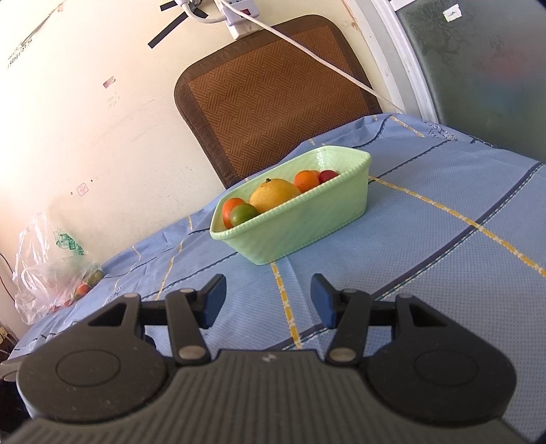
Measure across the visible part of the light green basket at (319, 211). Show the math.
Actual span ≈ 14.6 cm
Edges: (221, 240), (368, 168)
Apparent span = √((368 − 221)² + (240 − 168)²) = 164 px
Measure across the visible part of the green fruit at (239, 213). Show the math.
Actual span ≈ 2.7 cm
Edges: (229, 219), (254, 207)
Apparent span = √((254 − 229)² + (219 − 207)²) = 28 px
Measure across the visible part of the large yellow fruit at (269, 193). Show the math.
Actual span ≈ 4.7 cm
Edges: (250, 203), (290, 183)
Apparent span = √((290 − 250)² + (203 − 183)²) = 45 px
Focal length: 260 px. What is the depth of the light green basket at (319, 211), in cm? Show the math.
Distance from the camera = focal length × actual span / apparent span = 260 × 14.6 / 164 = 23.1 cm
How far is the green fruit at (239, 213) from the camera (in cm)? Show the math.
Distance from the camera = focal length × actual span / apparent span = 260 × 2.7 / 28 = 25.1 cm
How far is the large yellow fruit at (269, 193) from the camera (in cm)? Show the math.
Distance from the camera = focal length × actual span / apparent span = 260 × 4.7 / 45 = 27.2 cm
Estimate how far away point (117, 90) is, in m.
0.43
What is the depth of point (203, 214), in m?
0.52
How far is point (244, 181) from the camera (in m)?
0.48
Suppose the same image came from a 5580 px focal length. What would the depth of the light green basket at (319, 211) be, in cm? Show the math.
Distance from the camera = focal length × actual span / apparent span = 5580 × 14.6 / 164 = 496.8 cm
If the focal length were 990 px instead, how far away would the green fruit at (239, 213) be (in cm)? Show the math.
Distance from the camera = focal length × actual span / apparent span = 990 × 2.7 / 28 = 95.5 cm
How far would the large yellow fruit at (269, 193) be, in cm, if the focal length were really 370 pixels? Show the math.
Distance from the camera = focal length × actual span / apparent span = 370 × 4.7 / 45 = 38.6 cm
